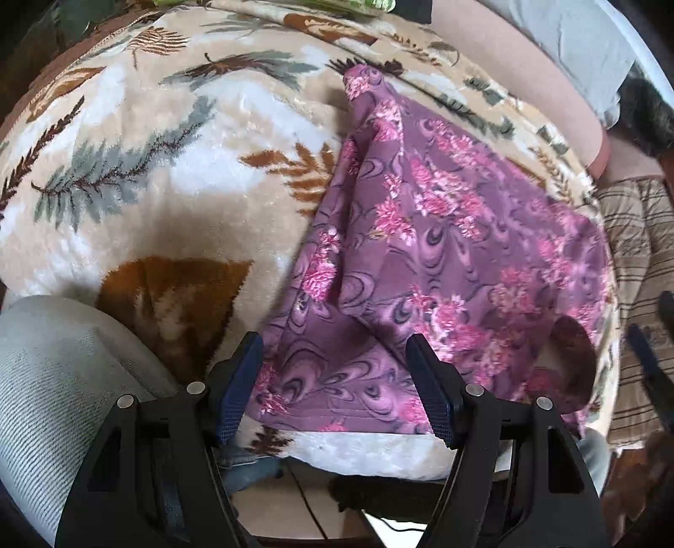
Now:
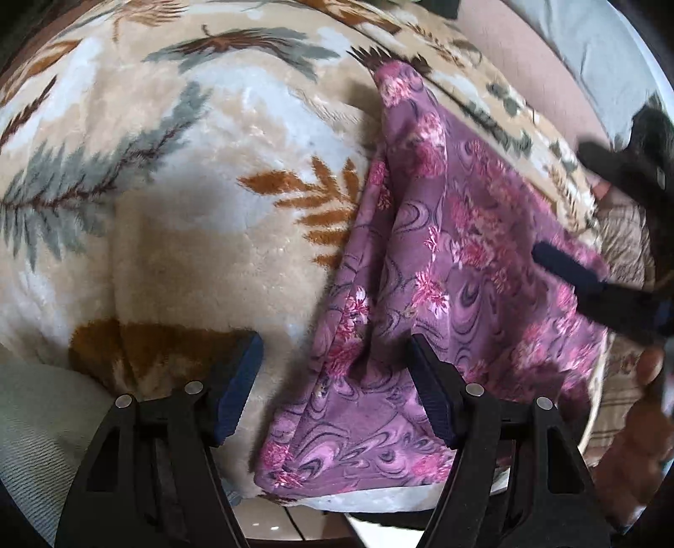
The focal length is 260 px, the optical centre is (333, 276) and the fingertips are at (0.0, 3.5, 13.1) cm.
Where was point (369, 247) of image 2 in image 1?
[340, 200]
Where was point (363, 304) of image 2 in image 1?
[334, 238]
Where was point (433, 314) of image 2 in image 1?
[404, 242]
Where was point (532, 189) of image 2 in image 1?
[506, 160]
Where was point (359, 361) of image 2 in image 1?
[335, 287]
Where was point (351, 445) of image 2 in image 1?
[332, 369]
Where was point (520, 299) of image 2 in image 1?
[491, 244]
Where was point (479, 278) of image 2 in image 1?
[444, 223]
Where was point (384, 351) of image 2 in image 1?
[354, 268]
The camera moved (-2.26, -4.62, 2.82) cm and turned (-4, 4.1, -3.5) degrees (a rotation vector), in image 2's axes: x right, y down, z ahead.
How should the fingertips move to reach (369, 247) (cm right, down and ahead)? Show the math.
Match in image 1: (340, 200)
Lens distortion: small
Corrected for the turn = (340, 200) rotated by (4, -4.1, 3.5) degrees = (327, 180)
Shift in y = 180 - 247 = -67 px
Pixels from centre = 180 - 276 = -96 px
Depth = (focal length · move down - pixels from centre · move ahead) / shift = (260 · (-4.62) - (-96) · 2.82) / (-67) = (-1201.2 - (-270.72)) / (-67) = -930.48 / (-67) = 13.9 cm
Right of the camera = (x - centre x) · depth / focal length = (369 - 333) · 13.9 / 260 = 1.9 cm
Down from the camera = (y - centre y) · depth / focal length = (247 - 276) · 13.9 / 260 = -1.6 cm
Offset = (right, down, depth) - fingertips = (1.9, -1.6, 13.9) - (0.0, 3.5, 13.1) = (1.9, -5.1, 0.8) cm
If I closed now, would that point be between the fingertips? no
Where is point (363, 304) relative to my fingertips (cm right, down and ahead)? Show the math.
Match in image 1: (334, 238)
Lens distortion: small
Corrected for the turn = (334, 238) rotated by (4, -4.1, 3.5) degrees = (318, 219)
Shift in y = 219 - 304 = -85 px
Pixels from centre = 219 - 276 = -57 px
Depth = (focal length · move down - pixels from centre · move ahead) / shift = (260 · (-4.62) - (-57) · 2.82) / (-85) = (-1201.2 - (-160.74)) / (-85) = -1040.46 / (-85) = 12.2 cm
Right of the camera = (x - centre x) · depth / focal length = (363 - 333) · 12.2 / 260 = 1.4 cm
Down from the camera = (y - centre y) · depth / focal length = (304 - 276) · 12.2 / 260 = 1.3 cm
Offset = (right, down, depth) - fingertips = (1.4, 1.3, 12.2) - (0.0, 3.5, 13.1) = (1.4, -2.2, -0.9) cm
If I closed now, would that point be between the fingertips? no
